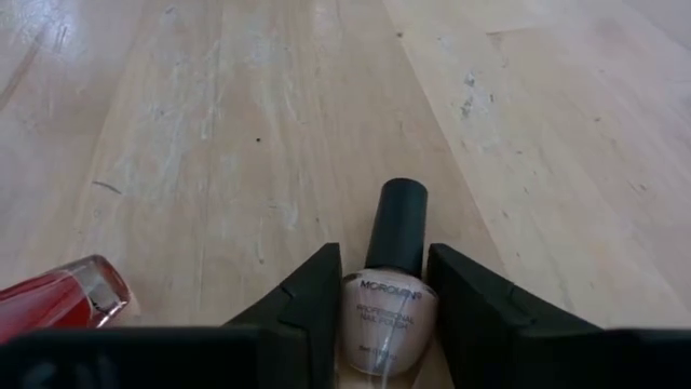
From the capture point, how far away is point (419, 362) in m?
0.074

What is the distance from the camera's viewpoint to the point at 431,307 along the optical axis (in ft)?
0.243

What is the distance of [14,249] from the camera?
0.083 metres

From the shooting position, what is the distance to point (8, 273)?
80mm
